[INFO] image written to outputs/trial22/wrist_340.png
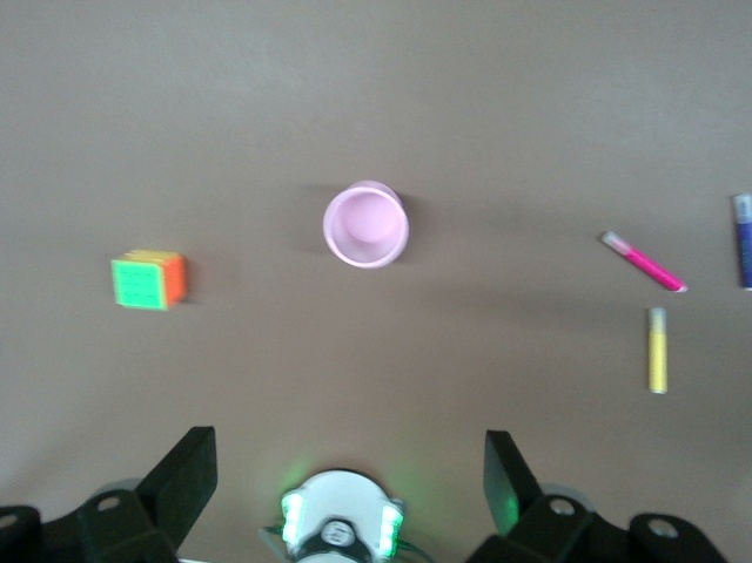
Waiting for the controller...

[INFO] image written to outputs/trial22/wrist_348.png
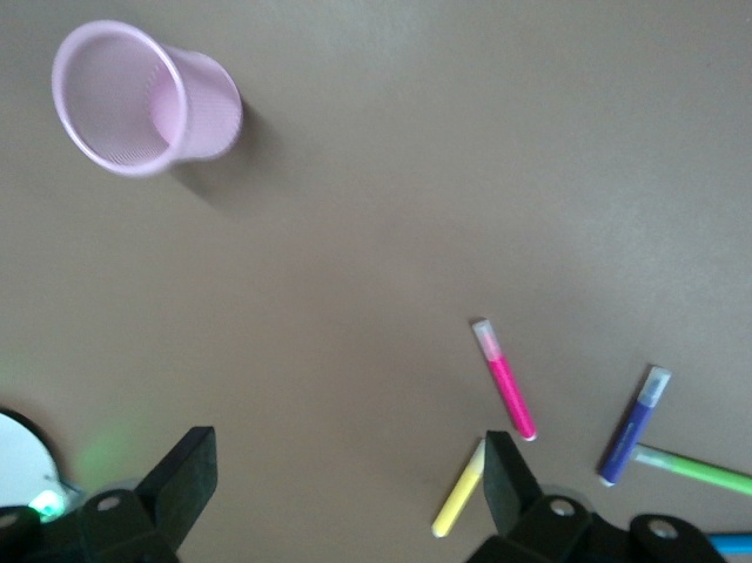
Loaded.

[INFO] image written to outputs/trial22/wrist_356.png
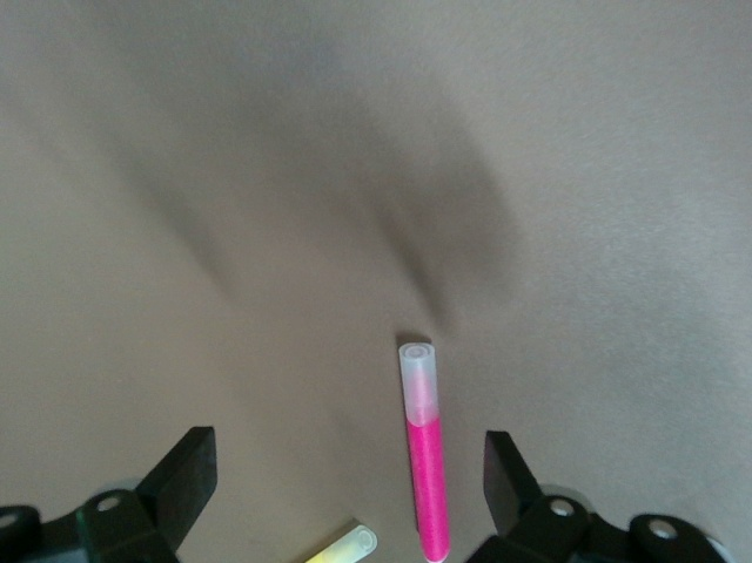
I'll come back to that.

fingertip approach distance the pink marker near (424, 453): 5.0 cm
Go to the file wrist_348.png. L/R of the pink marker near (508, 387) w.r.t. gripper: right
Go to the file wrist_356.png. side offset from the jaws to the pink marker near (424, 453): 3.2 cm to the right
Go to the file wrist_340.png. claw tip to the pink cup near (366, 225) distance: 44.9 cm
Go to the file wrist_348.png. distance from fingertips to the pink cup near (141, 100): 34.3 cm
